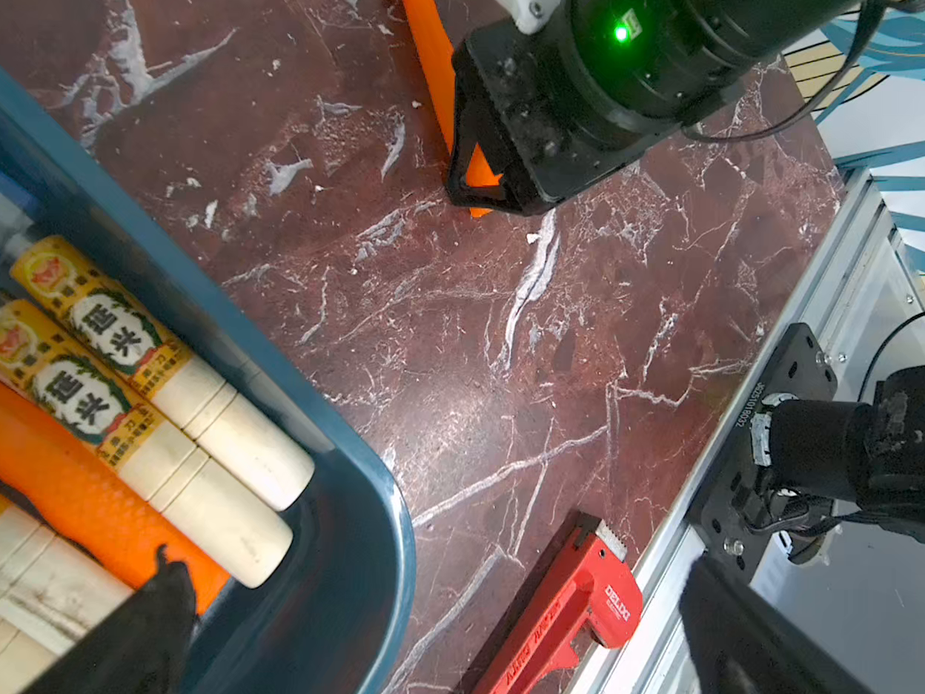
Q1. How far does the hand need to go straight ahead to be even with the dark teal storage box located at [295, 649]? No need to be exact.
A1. 2 in ahead.

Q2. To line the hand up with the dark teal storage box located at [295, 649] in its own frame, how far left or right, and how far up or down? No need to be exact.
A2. Shift 2 in left and 4 in down.

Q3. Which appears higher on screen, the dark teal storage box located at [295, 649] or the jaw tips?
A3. In the photo, the jaw tips appear higher than the dark teal storage box located at [295, 649].

